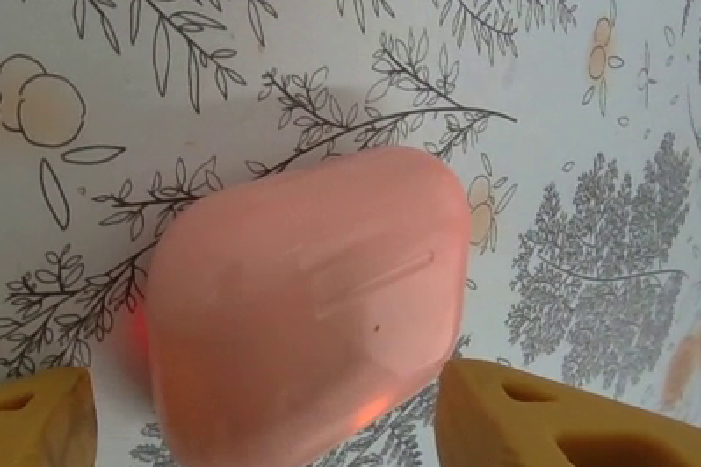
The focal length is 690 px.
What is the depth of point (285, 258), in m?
0.090
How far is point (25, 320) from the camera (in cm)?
8.9
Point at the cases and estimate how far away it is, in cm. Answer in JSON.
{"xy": [304, 309], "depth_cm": 9.2}
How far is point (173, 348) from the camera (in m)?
0.088
